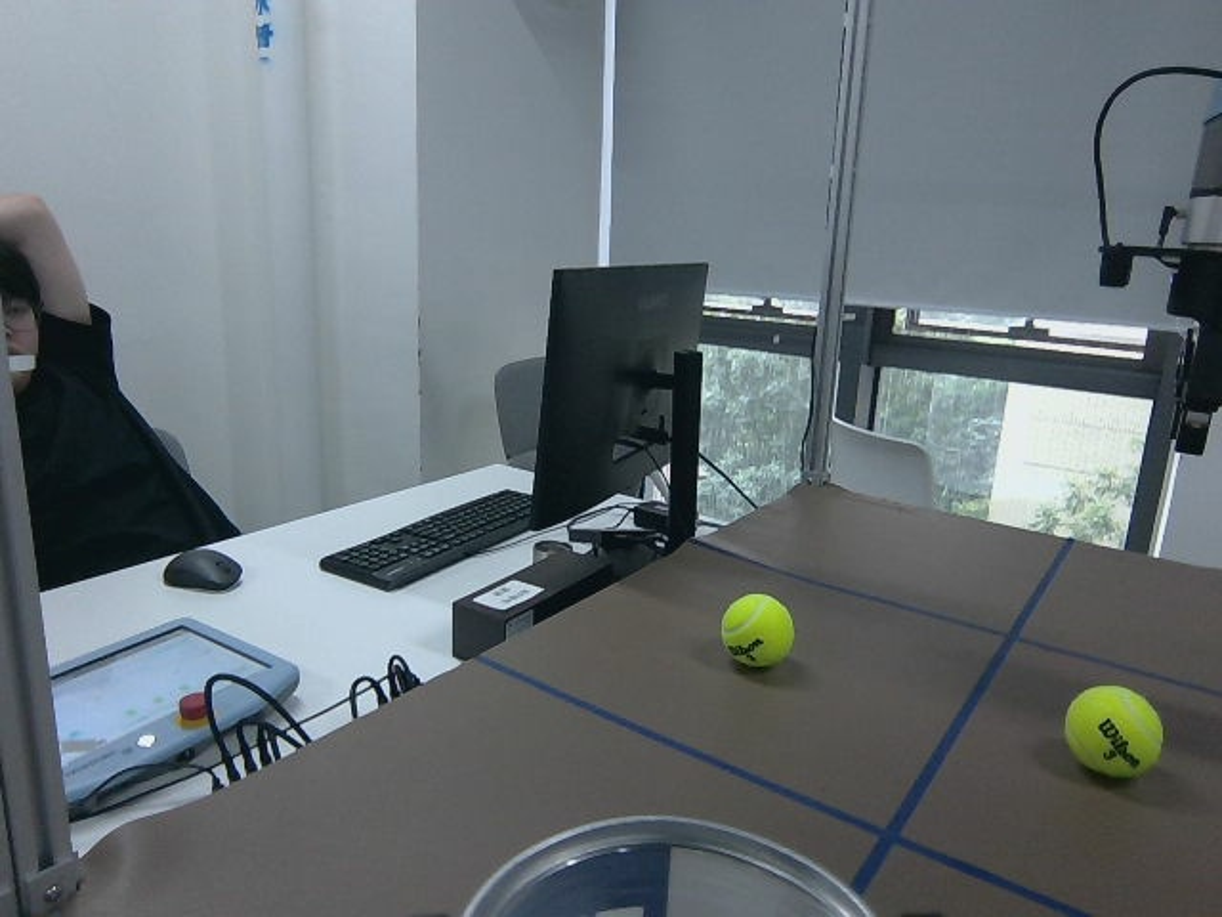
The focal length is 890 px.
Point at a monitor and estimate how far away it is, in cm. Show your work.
Position in the image: (617, 421)
Opposite edges: (614, 494), (626, 267)
Size in pixels = √((626 - 614)² + (494 - 267)²) = 227 px
Physical size ≈ 31.4 cm
Depth = focal length × physical size / size in pixels = 890 × 31.4 / 227 = 123.1 cm
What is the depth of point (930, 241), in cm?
243.2
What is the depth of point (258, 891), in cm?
53.7
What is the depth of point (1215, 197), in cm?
68.7
